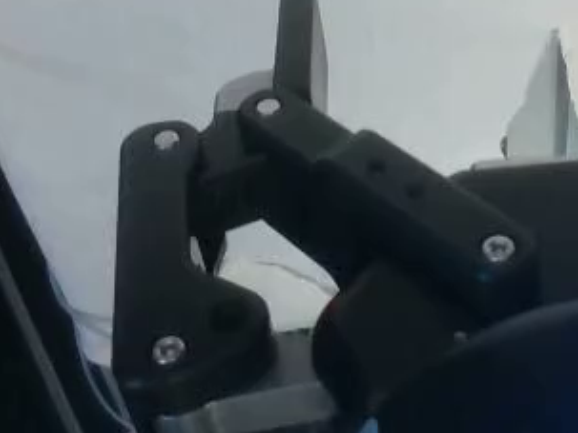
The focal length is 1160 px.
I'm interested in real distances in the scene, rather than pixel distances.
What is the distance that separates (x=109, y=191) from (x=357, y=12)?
9.79 inches

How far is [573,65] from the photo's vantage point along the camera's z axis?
2.305ft

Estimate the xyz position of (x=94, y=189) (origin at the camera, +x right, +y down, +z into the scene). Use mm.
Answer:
(-137, -19, 833)

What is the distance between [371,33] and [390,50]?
1.8 centimetres

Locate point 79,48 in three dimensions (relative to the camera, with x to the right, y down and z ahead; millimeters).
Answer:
(-129, -104, 726)

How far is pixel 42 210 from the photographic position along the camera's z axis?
85.4 cm

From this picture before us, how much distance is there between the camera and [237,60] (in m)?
0.723

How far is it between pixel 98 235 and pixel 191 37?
22.1 centimetres

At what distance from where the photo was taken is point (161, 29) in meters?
0.708

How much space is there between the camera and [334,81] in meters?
0.729

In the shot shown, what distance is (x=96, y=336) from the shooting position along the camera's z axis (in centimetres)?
96.9

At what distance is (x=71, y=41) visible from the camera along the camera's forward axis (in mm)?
721

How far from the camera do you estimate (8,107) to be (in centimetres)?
77.3

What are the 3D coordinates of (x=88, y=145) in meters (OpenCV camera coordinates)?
(-0.135, -0.048, 0.796)

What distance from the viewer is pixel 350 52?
27.90 inches

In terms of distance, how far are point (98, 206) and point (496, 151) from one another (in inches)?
11.42
